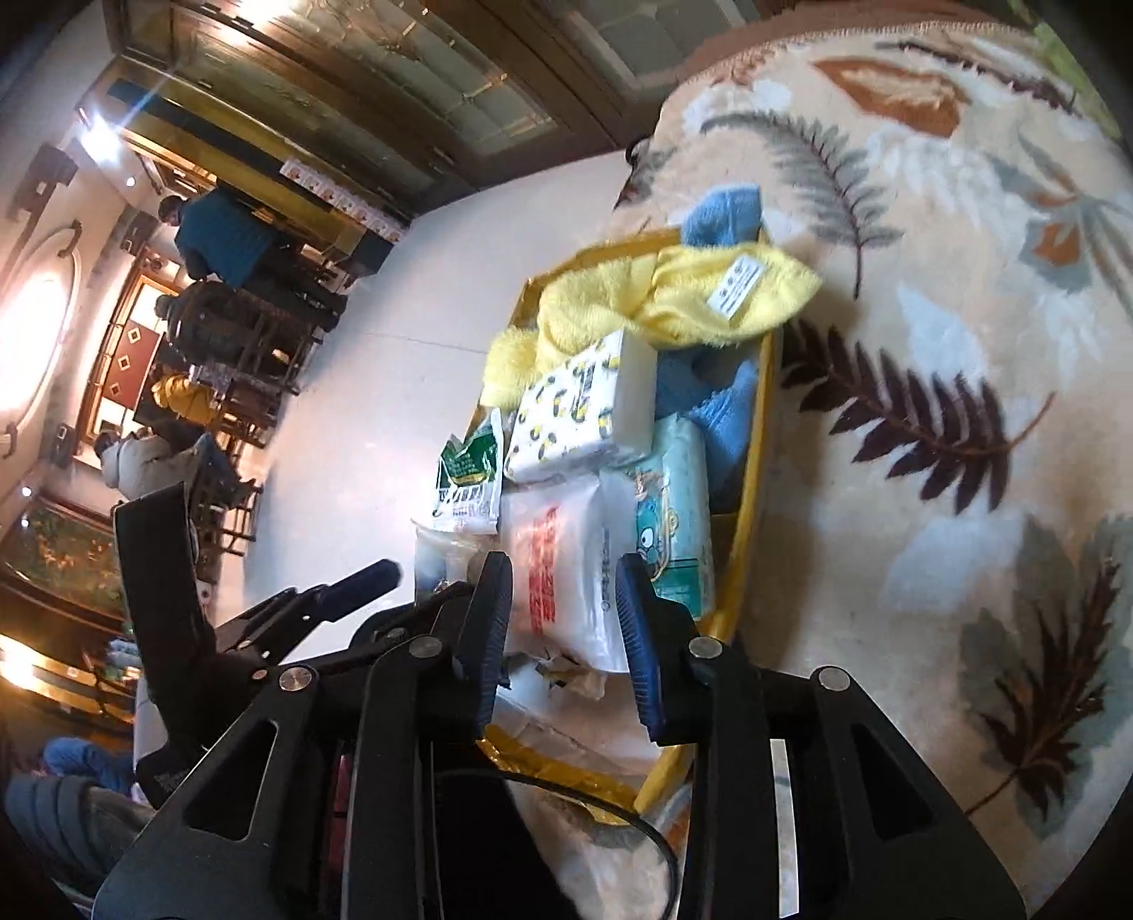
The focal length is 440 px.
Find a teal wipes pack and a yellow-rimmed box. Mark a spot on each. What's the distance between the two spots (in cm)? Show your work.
Teal wipes pack: pixel (673, 517), depth ≈ 14.7 cm
Yellow-rimmed box: pixel (758, 425), depth ≈ 15.4 cm
Difference in the image plane ≈ 4.9 cm
Depth difference = 15.4 − 14.7 = 0.7 cm
Total distance = √(difference in the image plane² + depth difference²) = √(4.9² + 0.7²) = 4.9 cm
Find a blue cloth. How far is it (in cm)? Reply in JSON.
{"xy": [716, 418], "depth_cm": 16.1}
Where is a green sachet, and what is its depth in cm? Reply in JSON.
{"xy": [468, 468], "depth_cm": 24.7}
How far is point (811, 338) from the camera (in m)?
0.193
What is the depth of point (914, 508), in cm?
14.2
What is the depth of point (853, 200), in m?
0.186
